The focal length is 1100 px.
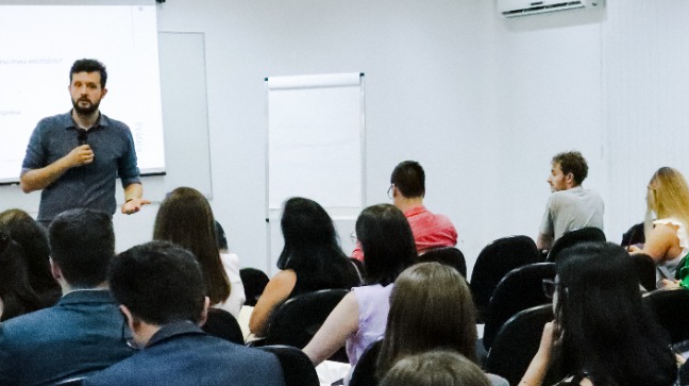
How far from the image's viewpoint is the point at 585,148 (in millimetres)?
9918

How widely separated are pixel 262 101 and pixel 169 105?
2.78 feet

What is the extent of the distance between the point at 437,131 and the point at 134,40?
119 inches

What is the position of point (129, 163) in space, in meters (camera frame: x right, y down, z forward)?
(-1.26, -0.16, 6.64)

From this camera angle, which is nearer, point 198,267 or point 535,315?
point 198,267

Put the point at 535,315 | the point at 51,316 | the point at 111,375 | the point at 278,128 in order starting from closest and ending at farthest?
the point at 111,375, the point at 51,316, the point at 535,315, the point at 278,128

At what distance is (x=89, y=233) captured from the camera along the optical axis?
11.3ft

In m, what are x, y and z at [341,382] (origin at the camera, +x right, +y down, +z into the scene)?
(-0.01, 0.70, 4.05)

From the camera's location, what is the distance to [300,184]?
9.51 metres

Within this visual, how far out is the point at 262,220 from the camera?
31.5 feet

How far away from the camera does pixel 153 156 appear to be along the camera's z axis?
9.07 m

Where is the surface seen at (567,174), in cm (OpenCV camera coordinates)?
(152, -12, 743)

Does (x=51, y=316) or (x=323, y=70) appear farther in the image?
(x=323, y=70)

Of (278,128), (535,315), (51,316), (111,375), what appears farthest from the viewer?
(278,128)

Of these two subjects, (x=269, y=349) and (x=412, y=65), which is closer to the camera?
(x=269, y=349)

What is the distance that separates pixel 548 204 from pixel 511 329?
3121 mm

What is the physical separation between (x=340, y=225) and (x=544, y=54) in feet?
8.24

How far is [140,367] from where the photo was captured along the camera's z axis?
98.7 inches

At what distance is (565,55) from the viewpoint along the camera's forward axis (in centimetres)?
1002

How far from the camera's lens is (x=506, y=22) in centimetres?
1056

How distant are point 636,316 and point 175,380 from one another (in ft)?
3.92

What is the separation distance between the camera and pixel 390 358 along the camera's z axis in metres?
2.86

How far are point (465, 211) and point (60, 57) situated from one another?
4064 millimetres
